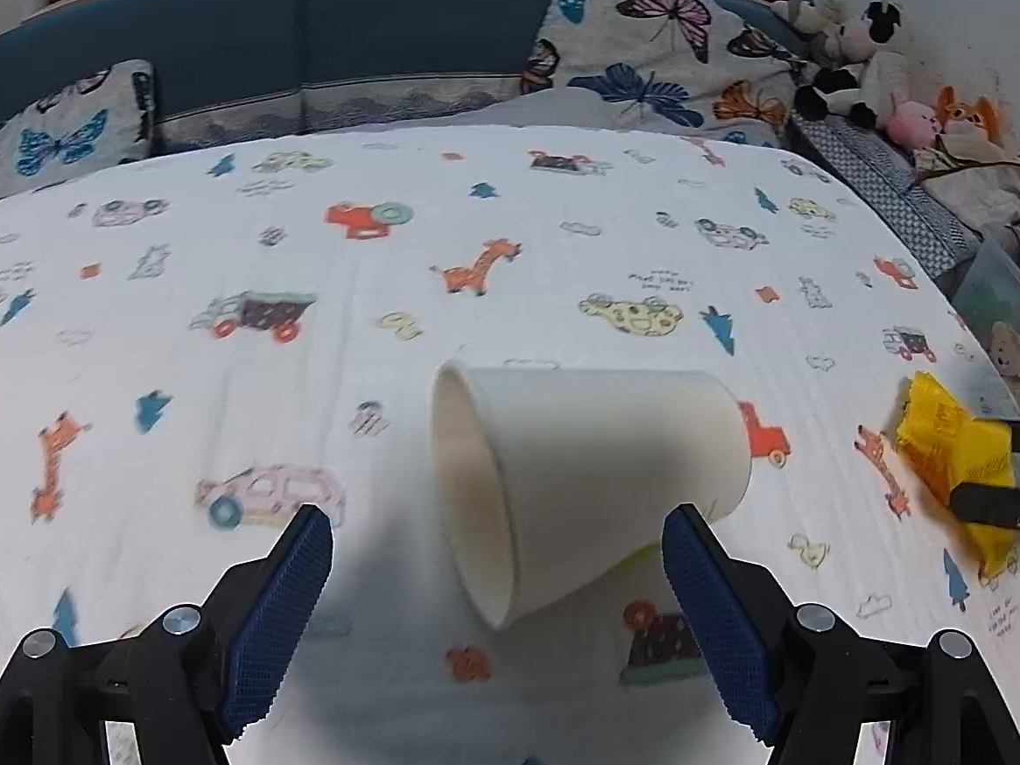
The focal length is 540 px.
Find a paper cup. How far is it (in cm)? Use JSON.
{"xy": [560, 470], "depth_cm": 12.4}
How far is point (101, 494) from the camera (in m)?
0.161
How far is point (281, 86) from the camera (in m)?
0.884
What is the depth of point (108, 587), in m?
0.141
